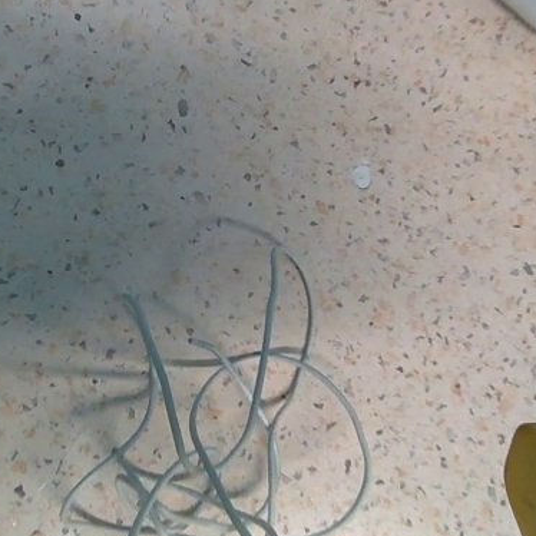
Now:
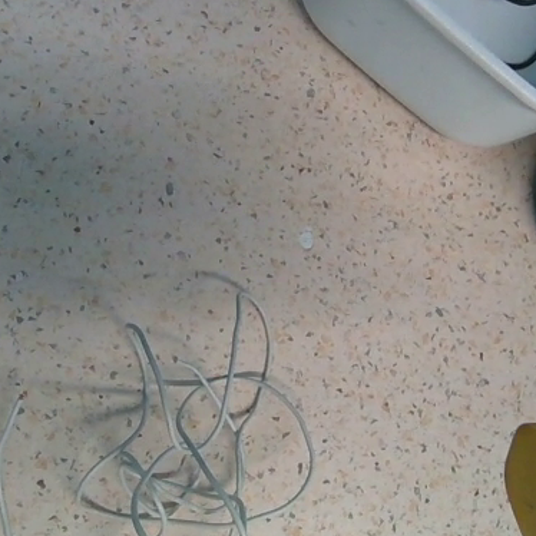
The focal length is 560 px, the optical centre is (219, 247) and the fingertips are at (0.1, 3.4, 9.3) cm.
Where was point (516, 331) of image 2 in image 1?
out of view
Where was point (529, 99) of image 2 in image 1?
out of view
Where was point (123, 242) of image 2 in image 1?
[122, 180]
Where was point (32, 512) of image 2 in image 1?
[8, 526]
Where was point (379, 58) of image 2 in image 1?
out of view
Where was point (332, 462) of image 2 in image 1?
[388, 458]
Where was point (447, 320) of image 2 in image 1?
out of view
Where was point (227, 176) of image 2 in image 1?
[259, 92]
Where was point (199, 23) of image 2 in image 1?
out of view
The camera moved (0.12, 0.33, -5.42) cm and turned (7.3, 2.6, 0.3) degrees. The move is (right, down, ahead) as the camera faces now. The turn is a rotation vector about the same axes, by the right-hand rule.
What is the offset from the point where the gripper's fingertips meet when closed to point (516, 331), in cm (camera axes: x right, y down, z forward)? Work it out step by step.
In image 1: out of view, so can't triangulate
Estimated depth: about 26.7 cm
Right of the camera: about 14.3 cm
Down from the camera: about 4.1 cm
Offset = (right, down, depth) - fingertips = (14.3, 4.1, 26.7) - (0.1, 3.4, 9.3) = (14.2, 0.7, 17.4) cm
Between the fingers? no
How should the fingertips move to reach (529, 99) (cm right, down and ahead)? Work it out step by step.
In image 1: out of view, so can't triangulate
Estimated depth: about 21.3 cm
Right of the camera = (x - centre x) * depth / focal length = (529 - 219) * 21.3 / 560 = 11.8 cm
Down from the camera = (y - centre y) * depth / focal length = (99 - 247) * 21.3 / 560 = -5.6 cm
Offset = (right, down, depth) - fingertips = (11.8, -5.6, 21.3) - (0.1, 3.4, 9.3) = (11.7, -9.0, 12.0) cm
Between the fingers? no
